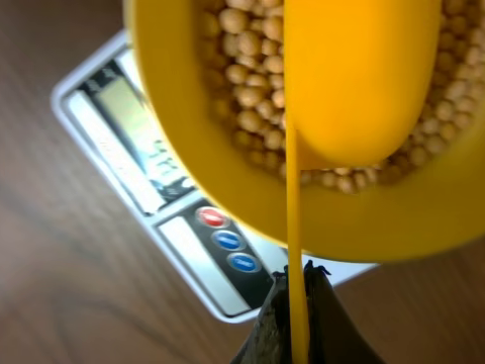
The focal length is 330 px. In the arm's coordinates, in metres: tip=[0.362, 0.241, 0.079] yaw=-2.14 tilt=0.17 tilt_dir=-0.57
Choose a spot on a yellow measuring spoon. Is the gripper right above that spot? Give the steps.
Yellow measuring spoon: at (360, 43)
Spot straight below the gripper: (291, 204)
Error right in the picture ≈ 0.019 m
Error up in the picture ≈ 0.072 m
Picture right, in the arm's axes = (cos(yaw), sin(yaw)) = (cos(-2.14), sin(-2.14)) = (-0.539, -0.842)
Picture up, in the arm's axes = (-sin(yaw), cos(yaw)) = (0.842, -0.539)
Move = error right * picture right + error up * picture up = 0.019 * (-0.539, -0.842) + 0.072 * (0.842, -0.539) = (0.050, -0.055) m
New position = tip + move = (0.362, 0.241) + (0.050, -0.055) = (0.412, 0.186) m
Length of the move = sqrt(0.050^2 + (-0.055)^2) = 0.074 m
Lined up (within 0.02 m)? 0.074 >= 0.02, so no
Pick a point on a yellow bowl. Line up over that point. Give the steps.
Yellow bowl: at (411, 218)
Spot straight below the gripper: (291, 204)
Error right in the picture ≈ 0.050 m
Error up in the picture ≈ 0.008 m (measured parallel to the ground, though from here the point appears below the landing spot)
Picture right, in the arm's axes = (cos(yaw), sin(yaw)) = (cos(-2.14), sin(-2.14)) = (-0.539, -0.842)
Picture up, in the arm's axes = (-sin(yaw), cos(yaw)) = (0.842, -0.539)
Move = error right * picture right + error up * picture up = 0.050 * (-0.539, -0.842) + 0.008 * (0.842, -0.539) = (-0.020, -0.046) m
New position = tip + move = (0.362, 0.241) + (-0.020, -0.046) = (0.342, 0.195) m
Length of the move = sqrt((-0.020)^2 + (-0.046)^2) = 0.050 m
Lined up before the move (within 0.02 m)? 0.050 >= 0.02, so no
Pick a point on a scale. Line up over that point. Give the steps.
Scale: at (225, 261)
Spot straight below the gripper: (291, 204)
Error right in the picture ≈ -0.035 m
Error up in the picture ≈ -0.026 m
Picture right, in the arm's axes = (cos(yaw), sin(yaw)) = (cos(-2.14), sin(-2.14)) = (-0.539, -0.842)
Picture up, in the arm's axes = (-sin(yaw), cos(yaw)) = (0.842, -0.539)
Move = error right * picture right + error up * picture up = -0.035 * (-0.539, -0.842) + (-0.026) * (0.842, -0.539) = (-0.003, 0.043) m
New position = tip + move = (0.362, 0.241) + (-0.003, 0.043) = (0.359, 0.284) m
Length of the move = sqrt((-0.003)^2 + 0.043^2) = 0.043 m
Lined up before the move (within 0.02 m)? 0.043 >= 0.02, so no
